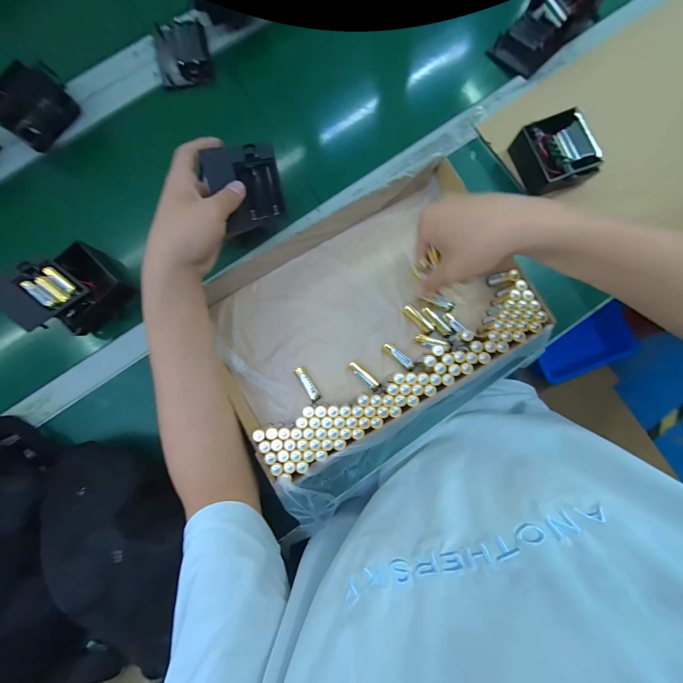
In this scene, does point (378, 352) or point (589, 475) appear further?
point (378, 352)

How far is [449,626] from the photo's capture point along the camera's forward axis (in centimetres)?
16.7

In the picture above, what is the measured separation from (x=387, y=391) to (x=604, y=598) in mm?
222

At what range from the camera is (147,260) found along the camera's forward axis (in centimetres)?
27.5

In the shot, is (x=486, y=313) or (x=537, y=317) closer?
(x=537, y=317)

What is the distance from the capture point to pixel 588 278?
267mm

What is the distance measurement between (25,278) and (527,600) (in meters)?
0.579

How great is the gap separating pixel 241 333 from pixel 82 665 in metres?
0.435

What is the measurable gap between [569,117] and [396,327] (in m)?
0.363

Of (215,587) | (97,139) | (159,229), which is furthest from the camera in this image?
(97,139)

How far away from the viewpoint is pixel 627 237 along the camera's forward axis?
237 mm

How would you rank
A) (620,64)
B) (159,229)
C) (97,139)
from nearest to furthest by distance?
1. (159,229)
2. (97,139)
3. (620,64)

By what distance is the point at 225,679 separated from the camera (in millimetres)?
184

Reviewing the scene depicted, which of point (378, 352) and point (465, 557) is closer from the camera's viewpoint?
point (465, 557)

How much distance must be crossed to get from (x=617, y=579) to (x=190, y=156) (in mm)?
458

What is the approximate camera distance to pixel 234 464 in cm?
32.6

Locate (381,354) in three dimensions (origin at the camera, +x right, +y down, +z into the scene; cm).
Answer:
(5.3, 1.7, 39.7)

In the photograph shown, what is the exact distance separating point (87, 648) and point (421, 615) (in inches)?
17.76

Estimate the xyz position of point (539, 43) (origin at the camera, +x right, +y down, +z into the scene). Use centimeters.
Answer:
(29.1, -43.9, 43.9)

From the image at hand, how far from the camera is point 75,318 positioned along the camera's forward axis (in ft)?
1.281

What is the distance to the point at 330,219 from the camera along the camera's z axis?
37.6 centimetres

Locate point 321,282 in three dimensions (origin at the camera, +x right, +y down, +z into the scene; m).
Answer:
(-0.027, -0.079, 0.396)

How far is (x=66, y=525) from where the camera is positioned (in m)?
0.304
